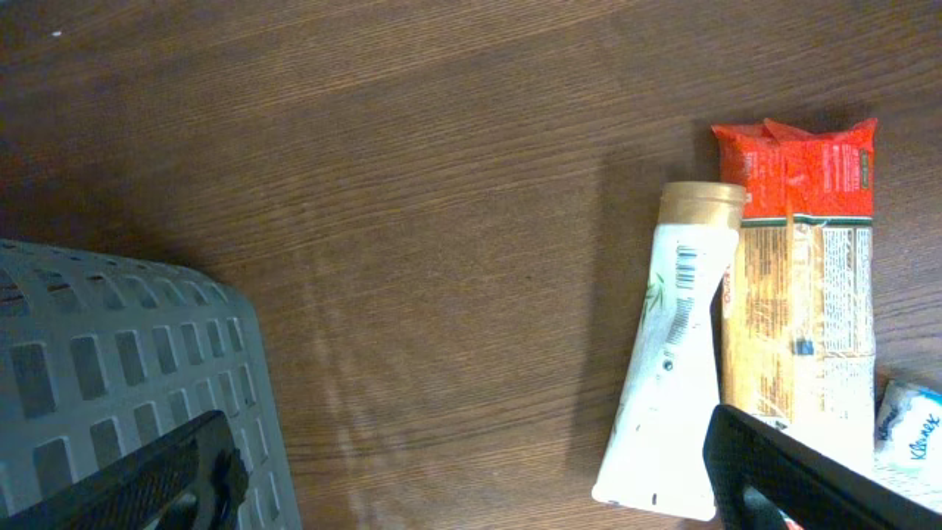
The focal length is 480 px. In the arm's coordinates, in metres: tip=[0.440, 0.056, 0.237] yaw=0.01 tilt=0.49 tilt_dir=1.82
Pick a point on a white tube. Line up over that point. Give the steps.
White tube: at (652, 473)
Going straight down, the gripper lands at: (515, 322)
Gap right in the picture ≈ 0.090 m
Gap up in the picture ≈ -0.095 m
Picture right, in the arm's axes = (cos(yaw), sin(yaw)) = (cos(0.01), sin(0.01)) = (1.000, 0.010)
Picture up, in the arm's axes = (-sin(yaw), cos(yaw)) = (-0.010, 1.000)
Move = gap right × picture right + gap up × picture up = 0.090 × (1.000, 0.010) + (-0.095) × (-0.010, 1.000) = (0.091, -0.094) m
Target = tip + move = (0.440, 0.056) + (0.091, -0.094) = (0.531, -0.038) m
Distance to move = √(0.091² + (-0.094)²) = 0.131 m
Lined up before the move (within 0.02 m)? 0.131 ≥ 0.02, so no
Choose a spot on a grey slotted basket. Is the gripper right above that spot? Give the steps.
Grey slotted basket: at (133, 351)
Going straight down, the gripper lands at: (515, 322)
Gap right in the picture ≈ -0.172 m
Gap up in the picture ≈ -0.004 m
Picture right, in the arm's axes = (cos(yaw), sin(yaw)) = (cos(0.01), sin(0.01)) = (1.000, 0.010)
Picture up, in the arm's axes = (-sin(yaw), cos(yaw)) = (-0.010, 1.000)
Move = gap right × picture right + gap up × picture up = -0.172 × (1.000, 0.010) + (-0.004) × (-0.010, 1.000) = (-0.172, -0.006) m
Target = tip + move = (0.440, 0.056) + (-0.172, -0.006) = (0.268, 0.050) m
Distance to move = √((-0.172)² + (-0.006)²) = 0.172 m
Lined up (within 0.02 m)? 0.172 ≥ 0.02, so no
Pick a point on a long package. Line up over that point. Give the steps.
Long package: at (797, 281)
Going straight down, the gripper lands at: (515, 322)
Gap right in the picture ≈ 0.171 m
Gap up in the picture ≈ 0.030 m
Picture right, in the arm's axes = (cos(yaw), sin(yaw)) = (cos(0.01), sin(0.01)) = (1.000, 0.010)
Picture up, in the arm's axes = (-sin(yaw), cos(yaw)) = (-0.010, 1.000)
Move = gap right × picture right + gap up × picture up = 0.171 × (1.000, 0.010) + 0.030 × (-0.010, 1.000) = (0.171, 0.032) m
Target = tip + move = (0.440, 0.056) + (0.171, 0.032) = (0.611, 0.088) m
Distance to move = √(0.171² + 0.032²) = 0.174 m
Lined up before the move (within 0.02 m)? 0.174 ≥ 0.02, so no
